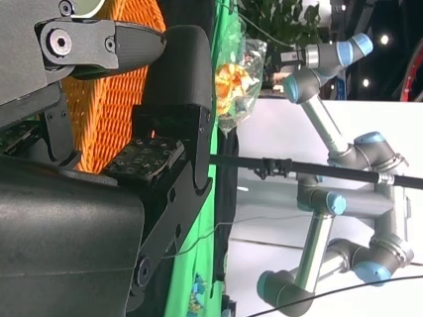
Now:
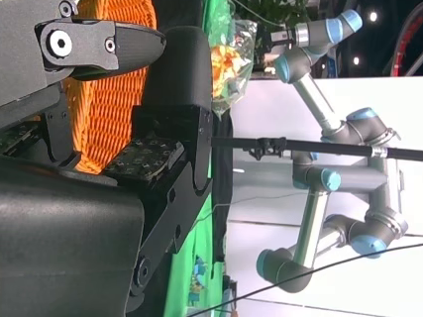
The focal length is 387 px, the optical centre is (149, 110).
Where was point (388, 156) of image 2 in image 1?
[395, 183]
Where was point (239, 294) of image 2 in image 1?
[238, 316]
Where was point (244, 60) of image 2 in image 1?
[252, 80]
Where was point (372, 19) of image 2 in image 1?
[384, 42]
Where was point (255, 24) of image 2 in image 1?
[265, 44]
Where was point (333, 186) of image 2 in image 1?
[338, 210]
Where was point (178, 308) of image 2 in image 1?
out of view
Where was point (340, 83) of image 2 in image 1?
[348, 106]
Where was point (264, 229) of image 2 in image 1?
[267, 249]
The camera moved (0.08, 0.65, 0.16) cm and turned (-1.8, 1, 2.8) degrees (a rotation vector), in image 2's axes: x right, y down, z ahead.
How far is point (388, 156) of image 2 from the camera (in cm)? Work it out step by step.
In image 1: (395, 183)
Lens distortion: small
Without the rotation = (395, 183) rotated by (1.8, -1, -2.8) degrees = (387, 158)
Shift in y = 158 - 156 = 2 px, too small to triangulate
Depth by eye ≈ 81.5 cm
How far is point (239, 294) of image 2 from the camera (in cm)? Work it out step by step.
In image 1: (238, 316)
Lens distortion: small
Without the rotation = (238, 316) rotated by (1.8, -1, -2.8) degrees = (239, 296)
Shift in y = 296 - 294 = 2 px, too small to triangulate
Depth by eye ≈ 190.0 cm
